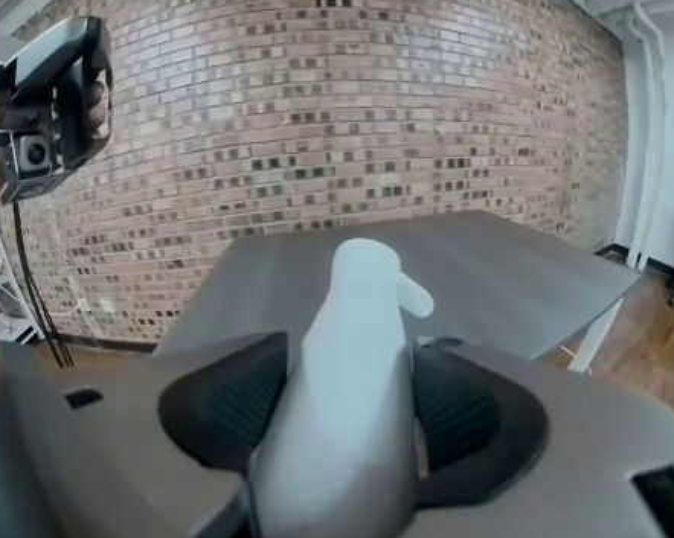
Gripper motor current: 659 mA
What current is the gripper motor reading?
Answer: The gripper motor current reads 659 mA.
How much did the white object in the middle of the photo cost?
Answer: Can't tell from the photo.
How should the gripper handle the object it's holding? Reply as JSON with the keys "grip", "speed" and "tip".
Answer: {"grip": "firm but gentle", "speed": "slow", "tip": "keep it steady and avoid squeezing harder than needed"}
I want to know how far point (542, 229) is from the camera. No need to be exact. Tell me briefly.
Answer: 1295 millimetres from the camera.
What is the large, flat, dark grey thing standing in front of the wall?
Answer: A table.
